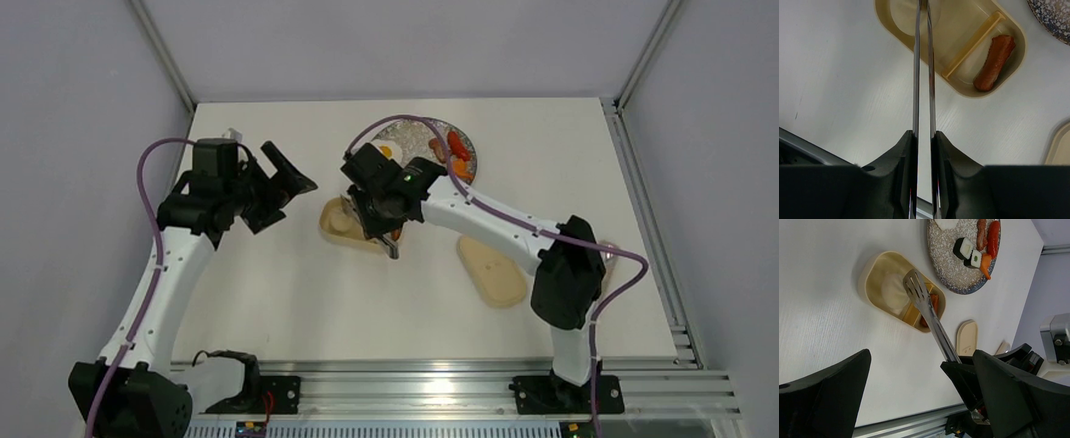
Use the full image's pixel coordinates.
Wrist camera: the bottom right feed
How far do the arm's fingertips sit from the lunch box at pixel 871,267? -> 0.189 m
